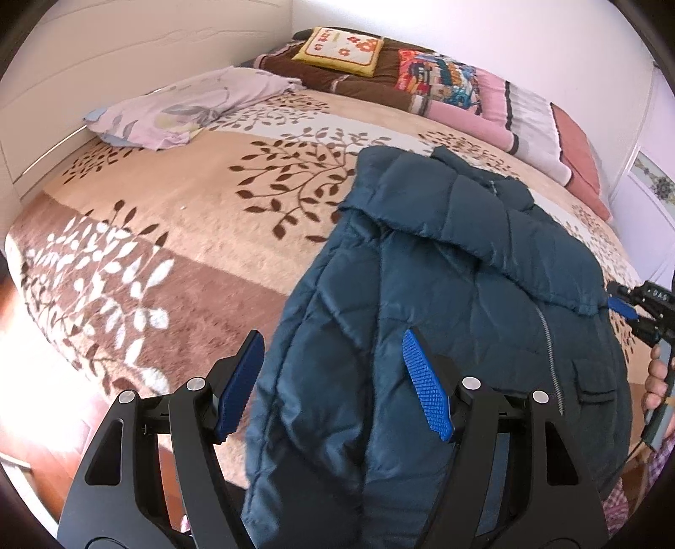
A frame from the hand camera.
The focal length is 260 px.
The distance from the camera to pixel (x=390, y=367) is 17.4 centimeters.
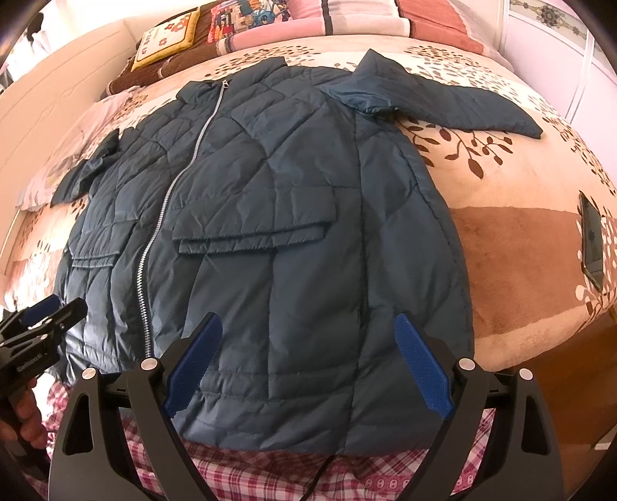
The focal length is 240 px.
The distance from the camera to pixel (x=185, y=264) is 18.2 centimeters.
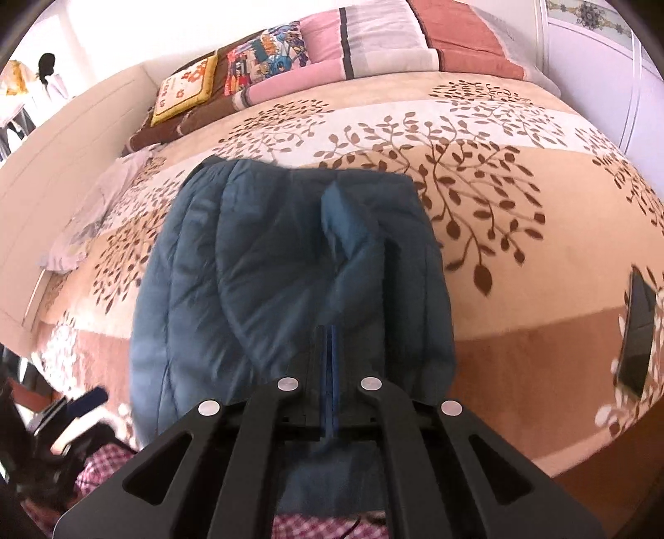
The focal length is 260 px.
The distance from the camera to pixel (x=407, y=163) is 35.7 centimeters.
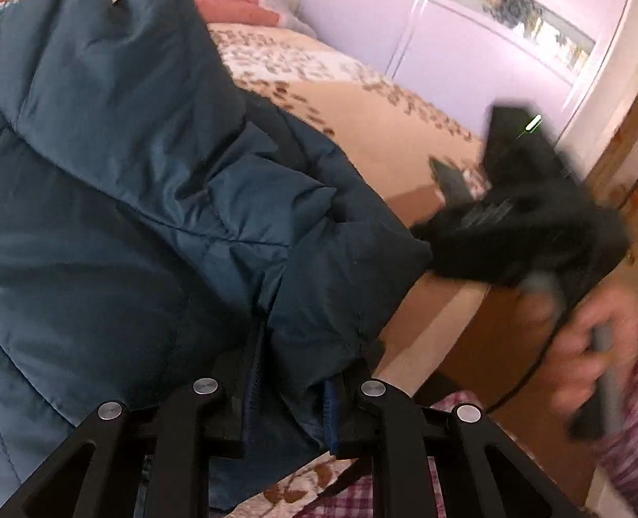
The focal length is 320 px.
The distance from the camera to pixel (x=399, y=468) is 5.4 centimeters.
